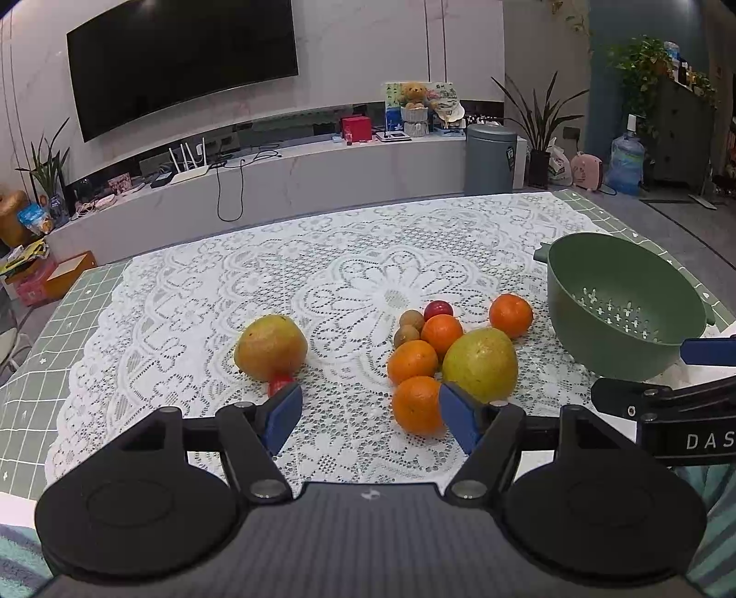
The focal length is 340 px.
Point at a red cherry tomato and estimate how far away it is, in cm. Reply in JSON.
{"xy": [438, 309], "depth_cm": 34.0}
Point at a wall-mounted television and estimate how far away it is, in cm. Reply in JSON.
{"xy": [184, 60], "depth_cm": 114.7}
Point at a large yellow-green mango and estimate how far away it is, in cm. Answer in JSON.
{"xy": [481, 365], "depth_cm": 24.8}
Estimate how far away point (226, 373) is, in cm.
33.1
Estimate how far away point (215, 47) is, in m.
1.16
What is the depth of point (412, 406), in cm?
24.7
